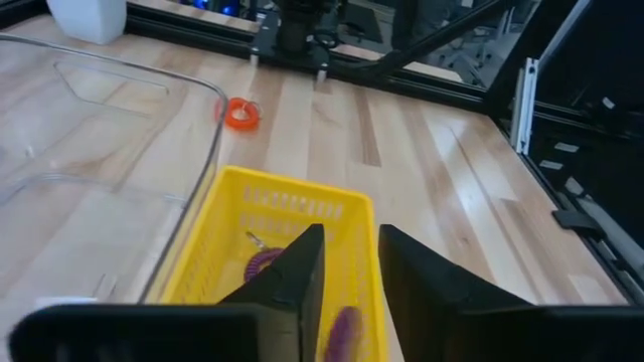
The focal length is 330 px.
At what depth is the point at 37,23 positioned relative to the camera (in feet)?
1.45

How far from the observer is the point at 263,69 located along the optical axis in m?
0.50

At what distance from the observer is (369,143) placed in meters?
0.41

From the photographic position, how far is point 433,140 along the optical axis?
45.7 cm

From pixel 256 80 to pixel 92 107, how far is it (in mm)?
205

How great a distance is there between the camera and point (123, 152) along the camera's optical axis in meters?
0.30

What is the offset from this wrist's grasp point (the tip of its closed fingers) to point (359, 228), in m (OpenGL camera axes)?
(0.015, -0.013, -0.123)

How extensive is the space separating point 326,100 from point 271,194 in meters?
0.27

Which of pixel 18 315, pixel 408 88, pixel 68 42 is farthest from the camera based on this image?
pixel 408 88

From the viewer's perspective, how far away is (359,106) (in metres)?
0.48

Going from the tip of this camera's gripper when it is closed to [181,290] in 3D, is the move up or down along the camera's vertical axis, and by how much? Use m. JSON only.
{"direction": "down", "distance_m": 0.037}

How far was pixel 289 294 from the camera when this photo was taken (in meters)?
0.06

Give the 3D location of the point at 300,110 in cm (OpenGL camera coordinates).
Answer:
(-3.2, 9.9, -43.5)

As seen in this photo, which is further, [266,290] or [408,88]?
[408,88]

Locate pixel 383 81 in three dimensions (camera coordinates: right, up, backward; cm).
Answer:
(9.8, 16.9, -53.6)

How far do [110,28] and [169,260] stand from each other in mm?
383

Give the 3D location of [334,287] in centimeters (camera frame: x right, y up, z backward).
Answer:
(0.8, -7.6, -24.1)

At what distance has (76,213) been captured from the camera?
243 mm

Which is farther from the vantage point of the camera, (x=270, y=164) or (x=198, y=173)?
(x=270, y=164)

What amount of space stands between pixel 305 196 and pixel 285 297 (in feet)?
0.60

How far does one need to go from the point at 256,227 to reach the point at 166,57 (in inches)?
13.45

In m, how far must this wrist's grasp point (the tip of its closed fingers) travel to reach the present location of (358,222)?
0.13

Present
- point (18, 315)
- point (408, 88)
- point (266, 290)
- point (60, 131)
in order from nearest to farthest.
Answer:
1. point (266, 290)
2. point (18, 315)
3. point (60, 131)
4. point (408, 88)

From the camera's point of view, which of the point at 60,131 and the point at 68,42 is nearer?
the point at 60,131

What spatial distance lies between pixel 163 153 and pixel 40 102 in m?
0.14

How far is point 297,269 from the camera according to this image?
2.84 inches

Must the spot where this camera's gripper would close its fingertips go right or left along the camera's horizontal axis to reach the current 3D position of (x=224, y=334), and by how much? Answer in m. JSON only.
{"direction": "left", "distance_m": 0.021}
